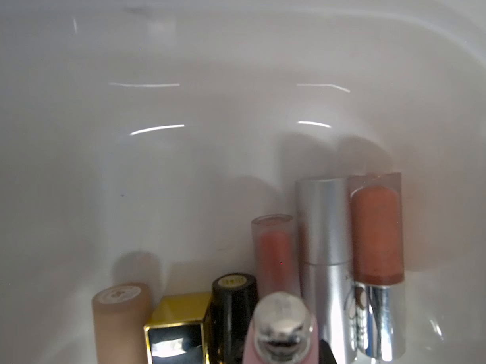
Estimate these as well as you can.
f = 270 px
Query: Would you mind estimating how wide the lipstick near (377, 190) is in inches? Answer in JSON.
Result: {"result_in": 0.8}
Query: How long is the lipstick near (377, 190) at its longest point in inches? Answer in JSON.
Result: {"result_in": 3.0}
